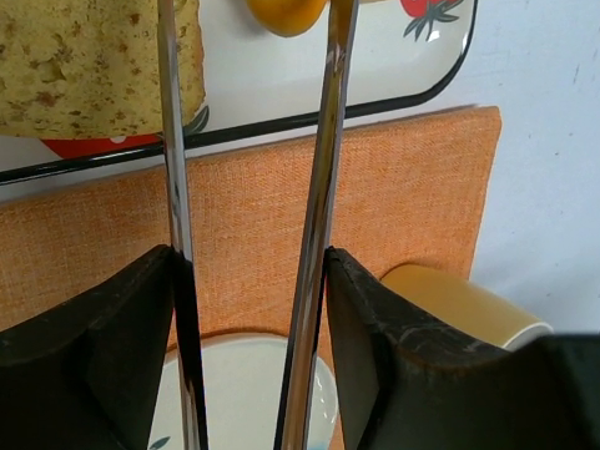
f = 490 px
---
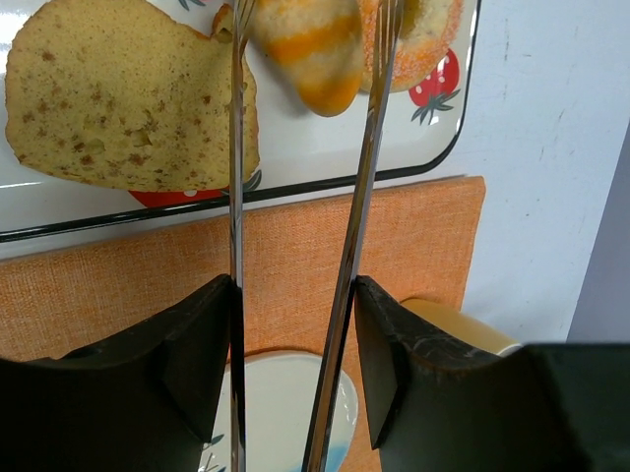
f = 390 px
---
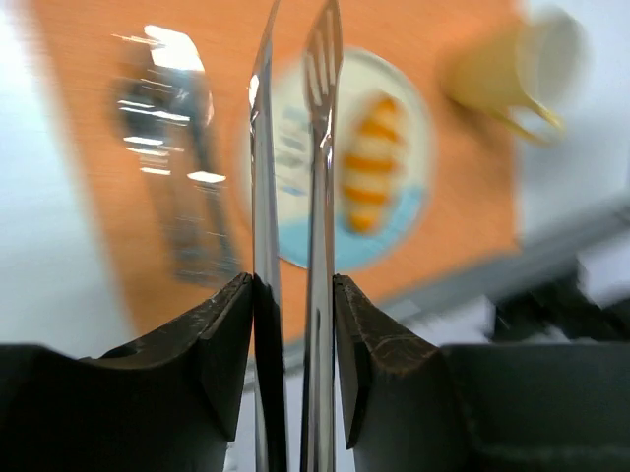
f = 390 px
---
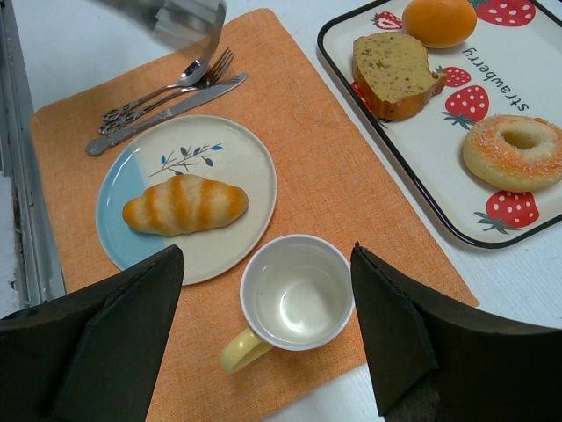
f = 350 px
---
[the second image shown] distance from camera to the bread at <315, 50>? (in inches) Approx. 7.6in
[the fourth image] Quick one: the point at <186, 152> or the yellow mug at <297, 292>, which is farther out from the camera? The point at <186, 152>
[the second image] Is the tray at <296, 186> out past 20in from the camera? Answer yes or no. No
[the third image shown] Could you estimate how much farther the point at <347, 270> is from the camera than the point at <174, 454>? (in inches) Approx. 13.3in
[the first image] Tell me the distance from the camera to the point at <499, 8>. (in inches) Approx. 12.9in
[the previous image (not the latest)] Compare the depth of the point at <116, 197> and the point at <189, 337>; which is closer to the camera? The point at <189, 337>
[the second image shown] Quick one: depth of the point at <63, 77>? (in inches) Approx. 6.4in
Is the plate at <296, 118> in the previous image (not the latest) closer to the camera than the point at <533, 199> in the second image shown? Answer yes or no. Yes
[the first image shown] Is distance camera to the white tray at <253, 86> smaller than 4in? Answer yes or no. No
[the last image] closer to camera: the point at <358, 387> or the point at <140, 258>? The point at <358, 387>
